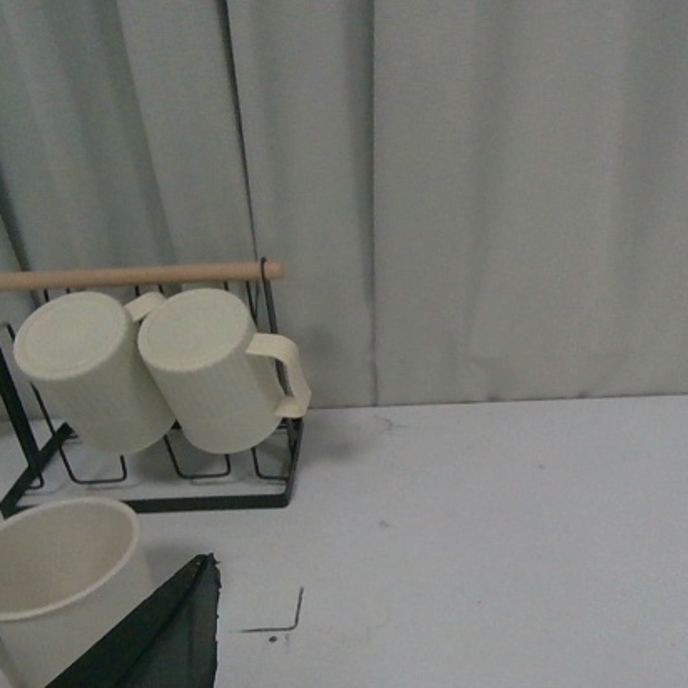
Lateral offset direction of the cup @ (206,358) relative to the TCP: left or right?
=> left
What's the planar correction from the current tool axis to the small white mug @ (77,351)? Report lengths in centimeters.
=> left 22.3 and down 11.1
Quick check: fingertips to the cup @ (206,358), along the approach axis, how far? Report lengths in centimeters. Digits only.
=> 30.6
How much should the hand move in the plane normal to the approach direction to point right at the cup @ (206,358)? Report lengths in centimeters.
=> left 13.9 and down 11.4
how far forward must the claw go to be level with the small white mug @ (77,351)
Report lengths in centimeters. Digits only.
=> 31.0
